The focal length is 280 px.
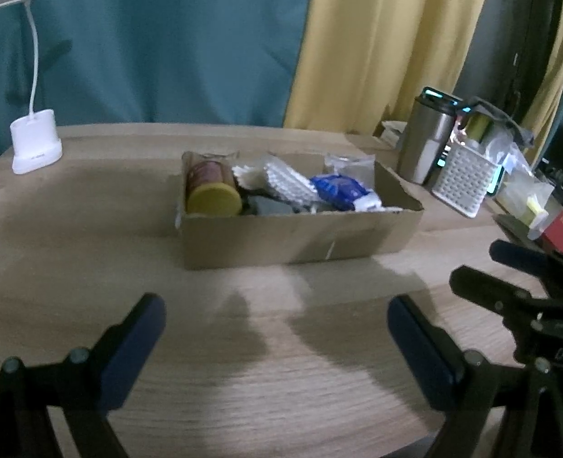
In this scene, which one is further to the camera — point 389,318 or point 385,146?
point 385,146

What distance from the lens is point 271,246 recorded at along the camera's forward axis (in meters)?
0.26

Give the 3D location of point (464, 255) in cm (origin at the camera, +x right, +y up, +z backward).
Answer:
(27.2, -4.1, -34.8)

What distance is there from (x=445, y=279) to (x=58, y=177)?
22.30 inches

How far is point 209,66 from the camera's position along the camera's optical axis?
1.490 ft

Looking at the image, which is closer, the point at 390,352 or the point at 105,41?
the point at 390,352

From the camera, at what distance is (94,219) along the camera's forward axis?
276 mm

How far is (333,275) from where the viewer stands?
11.25 inches

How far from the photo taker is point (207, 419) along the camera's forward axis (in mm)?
158

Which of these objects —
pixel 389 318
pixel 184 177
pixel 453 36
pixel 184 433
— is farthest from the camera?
pixel 453 36

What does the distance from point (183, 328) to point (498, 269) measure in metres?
0.44

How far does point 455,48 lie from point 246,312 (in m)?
0.72

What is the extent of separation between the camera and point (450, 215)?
1.397ft

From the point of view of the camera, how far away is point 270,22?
1.354 ft

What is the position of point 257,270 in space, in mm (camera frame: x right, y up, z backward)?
(-23, -41, -272)

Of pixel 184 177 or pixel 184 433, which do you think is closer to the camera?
pixel 184 433

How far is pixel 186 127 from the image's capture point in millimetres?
515

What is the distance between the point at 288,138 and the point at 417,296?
0.40 m

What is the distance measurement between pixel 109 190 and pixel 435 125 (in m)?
0.53

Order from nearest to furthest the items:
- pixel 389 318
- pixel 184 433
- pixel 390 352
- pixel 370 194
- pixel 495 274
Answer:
1. pixel 389 318
2. pixel 184 433
3. pixel 390 352
4. pixel 370 194
5. pixel 495 274

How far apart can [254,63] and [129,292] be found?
46.2 centimetres

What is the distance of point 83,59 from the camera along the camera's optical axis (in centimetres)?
35.6

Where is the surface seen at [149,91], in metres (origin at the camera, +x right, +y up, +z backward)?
(-0.261, 0.271, -0.460)
